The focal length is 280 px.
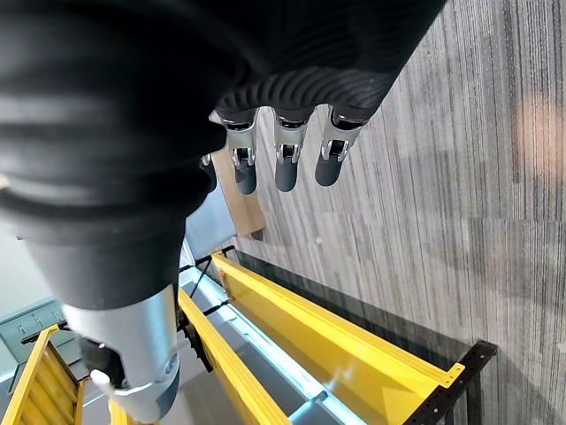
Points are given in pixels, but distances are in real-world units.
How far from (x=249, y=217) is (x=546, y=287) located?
93.8cm

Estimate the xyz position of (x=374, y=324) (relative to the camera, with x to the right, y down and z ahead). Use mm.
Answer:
(315, 297, 849)

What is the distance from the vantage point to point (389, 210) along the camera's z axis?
67.5 centimetres

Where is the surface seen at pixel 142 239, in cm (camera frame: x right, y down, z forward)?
(-2.6, 0.3, 5.8)

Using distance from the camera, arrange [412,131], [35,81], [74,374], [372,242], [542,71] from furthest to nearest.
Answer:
1. [74,374]
2. [372,242]
3. [412,131]
4. [542,71]
5. [35,81]

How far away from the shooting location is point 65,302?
0.062 meters

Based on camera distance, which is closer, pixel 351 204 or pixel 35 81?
pixel 35 81

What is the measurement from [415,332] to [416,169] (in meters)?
0.421

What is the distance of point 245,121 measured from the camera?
0.422 feet

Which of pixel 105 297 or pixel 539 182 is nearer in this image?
pixel 105 297

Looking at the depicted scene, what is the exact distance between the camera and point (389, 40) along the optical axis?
0.068m

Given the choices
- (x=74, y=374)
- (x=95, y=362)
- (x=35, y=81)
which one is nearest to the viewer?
(x=35, y=81)

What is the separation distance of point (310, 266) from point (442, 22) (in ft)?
2.543

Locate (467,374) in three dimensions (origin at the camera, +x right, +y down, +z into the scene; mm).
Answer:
(359, 271, 511)

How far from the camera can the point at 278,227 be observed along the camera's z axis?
1148mm

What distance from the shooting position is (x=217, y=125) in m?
0.065

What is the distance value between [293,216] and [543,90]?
2.384 feet

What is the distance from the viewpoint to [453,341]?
0.638 metres

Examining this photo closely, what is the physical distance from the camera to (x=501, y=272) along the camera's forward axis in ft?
1.681

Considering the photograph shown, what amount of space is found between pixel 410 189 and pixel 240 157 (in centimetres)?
55.9

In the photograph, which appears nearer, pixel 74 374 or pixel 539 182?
pixel 539 182

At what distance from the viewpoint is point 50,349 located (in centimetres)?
120.3

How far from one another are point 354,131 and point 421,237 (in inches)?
22.91
